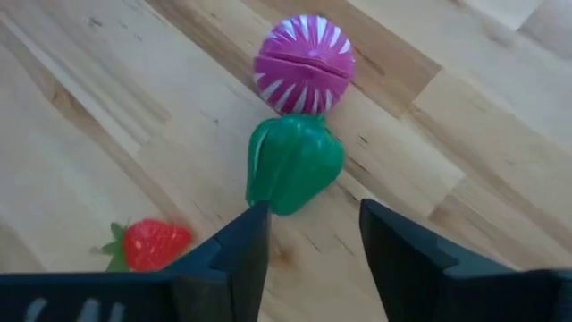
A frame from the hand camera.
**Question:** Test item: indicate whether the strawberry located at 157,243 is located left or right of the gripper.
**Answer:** I'm going with left.

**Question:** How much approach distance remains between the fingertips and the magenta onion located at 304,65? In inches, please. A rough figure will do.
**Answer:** Estimated 2in.

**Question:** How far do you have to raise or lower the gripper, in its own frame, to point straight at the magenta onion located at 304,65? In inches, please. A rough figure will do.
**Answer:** Move the gripper 2in up.

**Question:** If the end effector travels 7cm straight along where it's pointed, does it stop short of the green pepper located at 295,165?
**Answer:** No

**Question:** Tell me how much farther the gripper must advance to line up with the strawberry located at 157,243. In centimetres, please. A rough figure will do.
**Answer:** 4cm along the approach axis.

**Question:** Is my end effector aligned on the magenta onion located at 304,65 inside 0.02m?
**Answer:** No

